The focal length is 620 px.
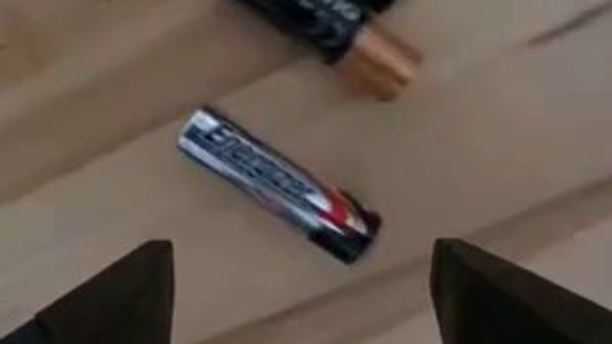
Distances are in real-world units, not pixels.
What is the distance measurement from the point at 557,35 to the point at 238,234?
0.087m

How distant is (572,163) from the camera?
15.4 centimetres

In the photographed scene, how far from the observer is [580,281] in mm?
161

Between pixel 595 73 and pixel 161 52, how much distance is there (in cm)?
10.0

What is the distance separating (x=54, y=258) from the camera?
14.4 centimetres

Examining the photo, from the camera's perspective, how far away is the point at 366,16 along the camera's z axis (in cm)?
13.1

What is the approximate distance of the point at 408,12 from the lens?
14.2 centimetres

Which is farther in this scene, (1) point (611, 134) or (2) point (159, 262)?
(1) point (611, 134)

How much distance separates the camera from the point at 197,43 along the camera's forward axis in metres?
0.138

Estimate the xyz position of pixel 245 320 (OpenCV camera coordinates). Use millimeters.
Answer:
(-15, 36, 152)

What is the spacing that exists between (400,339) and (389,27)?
0.076 meters

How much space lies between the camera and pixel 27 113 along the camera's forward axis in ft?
0.447

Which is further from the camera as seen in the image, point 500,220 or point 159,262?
point 500,220

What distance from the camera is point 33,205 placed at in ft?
0.461

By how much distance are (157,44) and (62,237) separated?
2.02 inches

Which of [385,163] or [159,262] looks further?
[385,163]

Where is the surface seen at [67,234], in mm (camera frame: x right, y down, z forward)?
(-57, 15, 143)

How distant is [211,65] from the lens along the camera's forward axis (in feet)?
0.457

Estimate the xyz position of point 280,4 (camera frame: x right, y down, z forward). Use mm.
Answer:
(-6, -34, 127)

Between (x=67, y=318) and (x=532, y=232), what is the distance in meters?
0.119

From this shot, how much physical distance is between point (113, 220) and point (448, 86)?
0.084m
